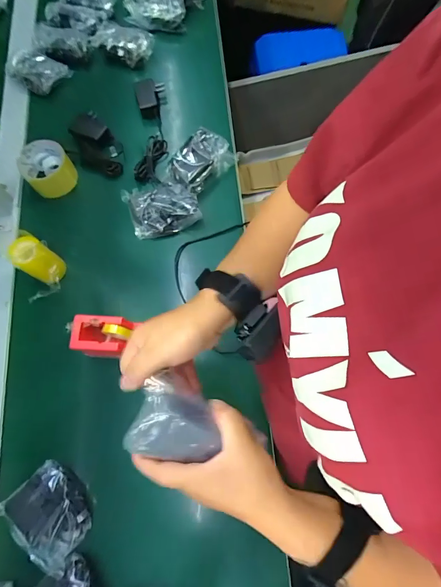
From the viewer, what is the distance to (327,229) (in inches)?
9.25

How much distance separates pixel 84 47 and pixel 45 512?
856mm

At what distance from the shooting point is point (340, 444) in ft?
0.685

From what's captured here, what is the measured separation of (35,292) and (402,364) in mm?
554

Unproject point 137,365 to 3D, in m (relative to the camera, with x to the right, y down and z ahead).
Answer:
(-0.074, 0.064, 0.309)

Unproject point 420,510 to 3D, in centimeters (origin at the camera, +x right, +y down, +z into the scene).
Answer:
(10.5, 11.4, 18.2)

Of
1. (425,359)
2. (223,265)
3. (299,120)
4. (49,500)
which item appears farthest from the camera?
(299,120)

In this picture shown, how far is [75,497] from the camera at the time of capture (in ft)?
1.569

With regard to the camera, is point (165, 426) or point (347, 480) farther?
point (165, 426)

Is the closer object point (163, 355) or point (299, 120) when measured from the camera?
point (163, 355)

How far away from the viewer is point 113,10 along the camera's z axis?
786 mm

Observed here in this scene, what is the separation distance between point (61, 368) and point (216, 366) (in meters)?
0.288

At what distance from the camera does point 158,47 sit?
79.9cm

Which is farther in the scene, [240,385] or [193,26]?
[193,26]

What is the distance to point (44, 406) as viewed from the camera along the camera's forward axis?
0.571 metres

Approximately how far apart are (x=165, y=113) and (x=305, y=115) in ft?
1.414

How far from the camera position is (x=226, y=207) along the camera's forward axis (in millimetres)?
656

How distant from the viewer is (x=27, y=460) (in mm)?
530

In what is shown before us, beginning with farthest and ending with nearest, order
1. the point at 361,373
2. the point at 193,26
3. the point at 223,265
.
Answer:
the point at 193,26
the point at 223,265
the point at 361,373

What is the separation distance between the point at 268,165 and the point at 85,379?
825 mm

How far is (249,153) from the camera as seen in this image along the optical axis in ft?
3.445

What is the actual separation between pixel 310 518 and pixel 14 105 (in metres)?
0.886

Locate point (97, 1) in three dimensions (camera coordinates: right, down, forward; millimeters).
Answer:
(-279, -662, 784)
